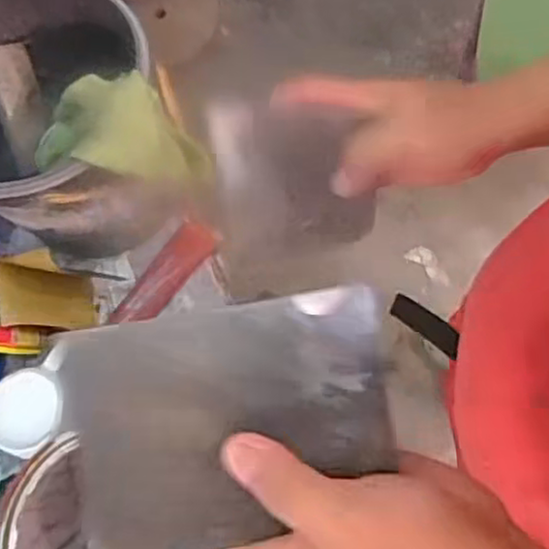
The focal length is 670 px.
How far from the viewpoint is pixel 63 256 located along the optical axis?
0.774 meters

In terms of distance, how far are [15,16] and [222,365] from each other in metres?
0.514

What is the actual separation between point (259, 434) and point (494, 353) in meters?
0.170

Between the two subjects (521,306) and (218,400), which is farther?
(521,306)

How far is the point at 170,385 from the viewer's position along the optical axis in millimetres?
304

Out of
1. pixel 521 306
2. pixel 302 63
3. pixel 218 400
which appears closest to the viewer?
pixel 218 400

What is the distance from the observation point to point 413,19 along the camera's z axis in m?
1.650

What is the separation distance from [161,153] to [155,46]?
1189 mm

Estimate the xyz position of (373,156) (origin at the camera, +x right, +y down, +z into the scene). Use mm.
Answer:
(57, -68, 378)

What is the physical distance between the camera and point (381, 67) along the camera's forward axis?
5.387 ft

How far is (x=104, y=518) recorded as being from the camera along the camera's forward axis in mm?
292

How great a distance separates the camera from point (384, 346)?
57.90 inches

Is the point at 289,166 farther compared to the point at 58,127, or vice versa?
the point at 58,127

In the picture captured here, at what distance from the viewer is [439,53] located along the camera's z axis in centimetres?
163.6

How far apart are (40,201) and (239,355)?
343 millimetres

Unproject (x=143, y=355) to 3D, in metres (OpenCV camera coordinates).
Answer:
(-0.056, 0.034, 0.301)

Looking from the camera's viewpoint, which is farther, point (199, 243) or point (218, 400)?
point (199, 243)

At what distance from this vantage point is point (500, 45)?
2.827ft

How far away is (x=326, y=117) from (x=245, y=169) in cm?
5.8

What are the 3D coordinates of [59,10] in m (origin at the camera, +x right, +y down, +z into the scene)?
(-0.216, -0.265, 0.649)

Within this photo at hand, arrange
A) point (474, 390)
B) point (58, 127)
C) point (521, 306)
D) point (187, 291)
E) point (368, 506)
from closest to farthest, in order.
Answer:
point (368, 506)
point (521, 306)
point (474, 390)
point (58, 127)
point (187, 291)

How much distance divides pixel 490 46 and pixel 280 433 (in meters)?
0.729

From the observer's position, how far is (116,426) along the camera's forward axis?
297mm
